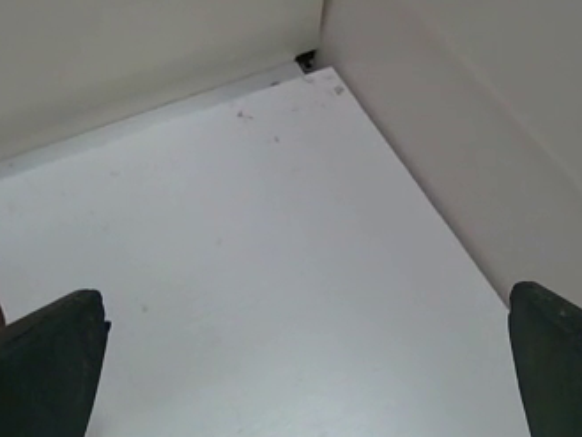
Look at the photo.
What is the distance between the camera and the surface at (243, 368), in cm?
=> 53.4 centimetres
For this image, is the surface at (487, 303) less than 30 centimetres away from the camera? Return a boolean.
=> false
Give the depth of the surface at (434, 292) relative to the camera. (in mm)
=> 578 millimetres
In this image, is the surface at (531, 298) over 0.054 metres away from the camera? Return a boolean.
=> true
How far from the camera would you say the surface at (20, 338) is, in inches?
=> 4.5 inches
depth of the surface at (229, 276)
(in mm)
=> 575 millimetres
